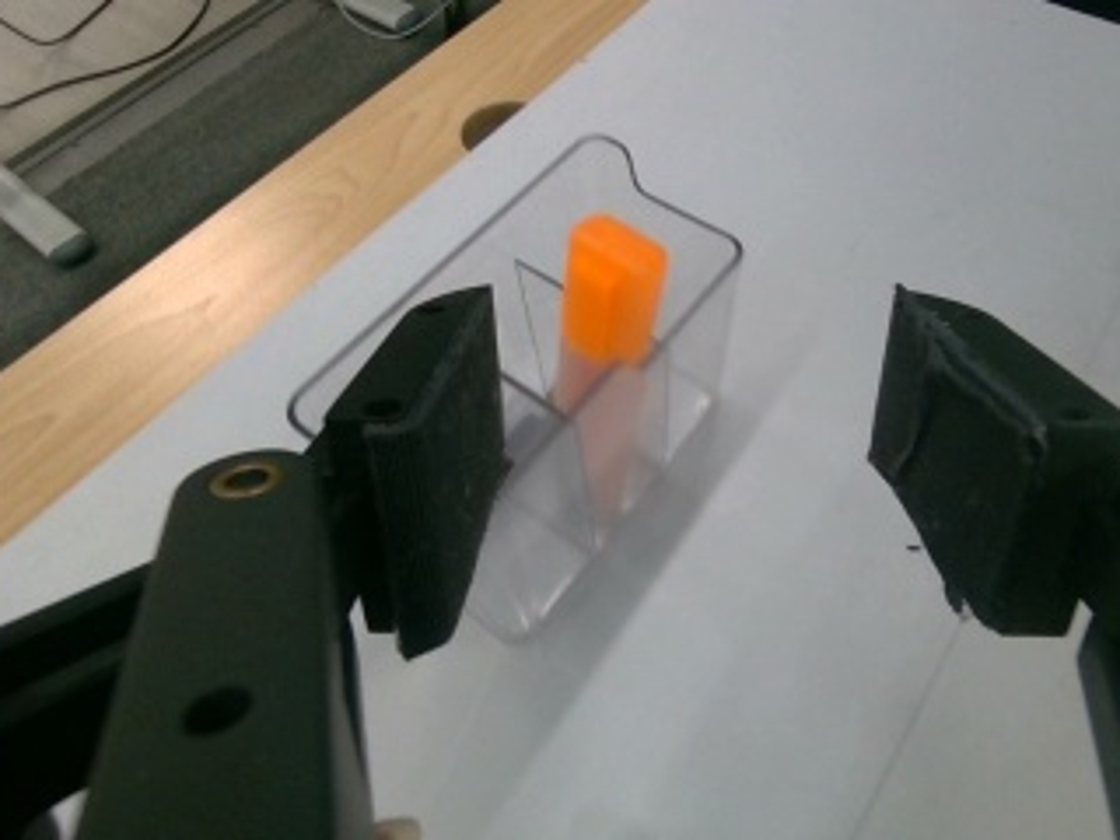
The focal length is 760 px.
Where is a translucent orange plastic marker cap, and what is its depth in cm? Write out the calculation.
Pixel: (617, 257)
Edge pixels: (569, 284), (659, 295)
Apparent size = sqrt((659 - 569)^2 + (295 - 284)^2) = 91 px
Real size: about 2.4 cm
Distance from the camera = focal length * real size / apparent size = 760 * 2.4 / 91 = 20.0 cm
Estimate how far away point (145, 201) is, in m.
1.326
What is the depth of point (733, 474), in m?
0.289
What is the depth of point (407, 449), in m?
0.078
